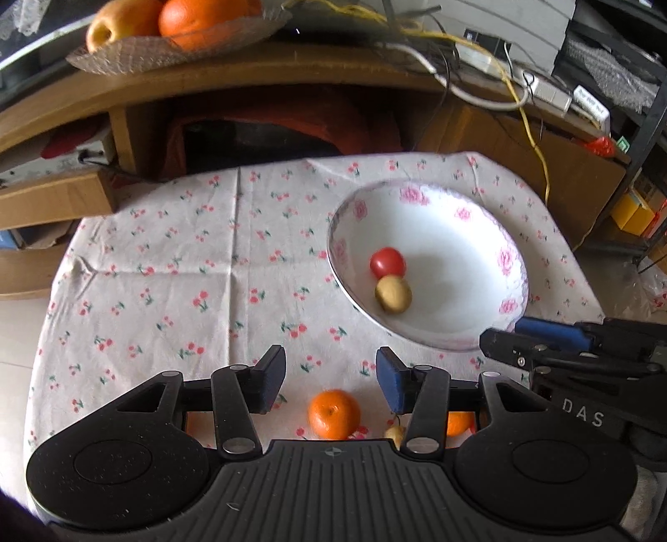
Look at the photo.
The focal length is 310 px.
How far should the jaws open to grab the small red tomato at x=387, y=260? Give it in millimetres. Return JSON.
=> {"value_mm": 29}
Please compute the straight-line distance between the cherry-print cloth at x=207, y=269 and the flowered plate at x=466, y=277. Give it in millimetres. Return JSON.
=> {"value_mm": 235}
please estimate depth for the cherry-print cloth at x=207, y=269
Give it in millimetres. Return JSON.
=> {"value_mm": 255}
